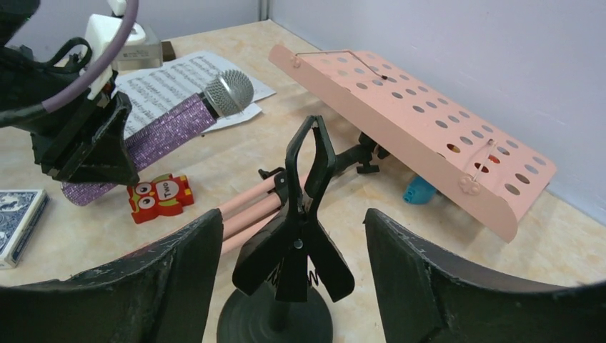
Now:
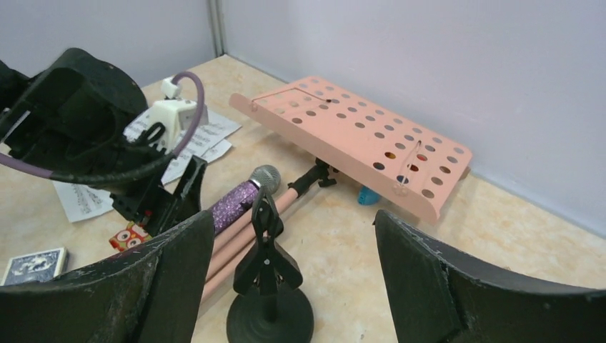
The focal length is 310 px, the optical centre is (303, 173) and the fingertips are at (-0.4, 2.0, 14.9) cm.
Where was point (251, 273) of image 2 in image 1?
[269, 258]
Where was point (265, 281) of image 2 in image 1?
[288, 278]
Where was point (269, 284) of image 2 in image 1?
[294, 283]
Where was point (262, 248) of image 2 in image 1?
[295, 220]
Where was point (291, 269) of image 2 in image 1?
[337, 261]
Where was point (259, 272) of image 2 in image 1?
[282, 260]
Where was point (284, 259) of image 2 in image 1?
[329, 243]
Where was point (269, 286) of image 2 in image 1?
[293, 288]
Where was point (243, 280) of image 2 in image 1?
[249, 268]
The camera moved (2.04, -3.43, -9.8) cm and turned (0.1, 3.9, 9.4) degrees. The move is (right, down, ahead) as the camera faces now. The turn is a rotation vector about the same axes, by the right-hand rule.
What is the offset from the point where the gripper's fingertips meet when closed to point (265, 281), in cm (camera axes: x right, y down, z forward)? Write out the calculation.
In image 1: (288, 278)
Lens distortion: small
With the camera's turn undone = (288, 278) rotated by (-0.1, -3.9, -9.4) degrees = (284, 282)
Disparity in x = 284 − 265 = 19 px
Pixels from centre = 284 − 303 = -19 px
Depth = (focal length × move right − pixels from centre × move ahead) ÷ disparity = (310 × 2.04 − (-19) × (-9.8)) ÷ 19 = (632.4 − 186.2) ÷ 19 = 446.2 ÷ 19 = 23.5 cm
Right of the camera = (x − centre x) × depth ÷ focal length = (265 − 303) × 23.5 ÷ 310 = -2.9 cm
Down from the camera = (y − centre y) × depth ÷ focal length = (281 − 173) × 23.5 ÷ 310 = 8.2 cm
Offset = (right, down, depth) − fingertips = (-2.9, 8.2, 23.5) − (-0.4, 2.0, 14.9) = (-2.5, 6.2, 8.6) cm
Would the fingertips close on that exact spot? no
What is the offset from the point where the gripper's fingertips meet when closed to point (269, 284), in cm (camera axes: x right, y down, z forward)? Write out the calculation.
In image 1: (294, 283)
Lens distortion: small
With the camera's turn undone = (294, 283) rotated by (-0.1, -3.9, -9.4) degrees = (291, 286)
Disparity in x = 291 − 269 = 22 px
Pixels from centre = 291 − 303 = -12 px
Depth = (focal length × move right − pixels from centre × move ahead) ÷ disparity = (310 × 2.04 − (-12) × (-9.8)) ÷ 22 = (632.4 − 117.6) ÷ 22 = 514.8 ÷ 22 = 23.4 cm
Right of the camera = (x − centre x) × depth ÷ focal length = (269 − 303) × 23.4 ÷ 310 = -2.6 cm
Down from the camera = (y − centre y) × depth ÷ focal length = (284 − 173) × 23.4 ÷ 310 = 8.4 cm
Offset = (right, down, depth) − fingertips = (-2.6, 8.4, 23.4) − (-0.4, 2.0, 14.9) = (-2.2, 6.4, 8.5) cm
Would the fingertips close on that exact spot? no
